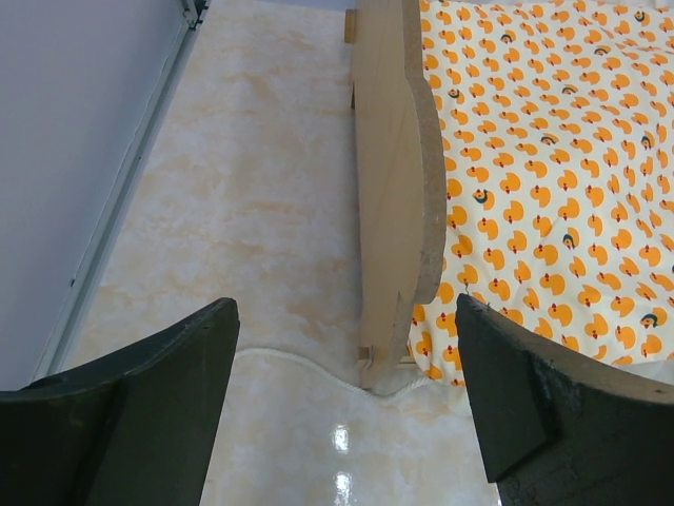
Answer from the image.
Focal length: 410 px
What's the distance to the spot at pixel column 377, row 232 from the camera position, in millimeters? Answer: Depth: 272 millimeters.
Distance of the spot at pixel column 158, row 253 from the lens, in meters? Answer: It's roughly 0.412 meters from the lens.
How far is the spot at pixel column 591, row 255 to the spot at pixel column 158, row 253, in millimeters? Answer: I'd say 384 millimeters.
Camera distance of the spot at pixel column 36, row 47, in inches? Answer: Estimated at 13.8 inches.
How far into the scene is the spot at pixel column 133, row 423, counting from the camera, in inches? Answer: Close to 3.0 inches.
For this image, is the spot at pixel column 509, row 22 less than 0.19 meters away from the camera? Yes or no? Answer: No.
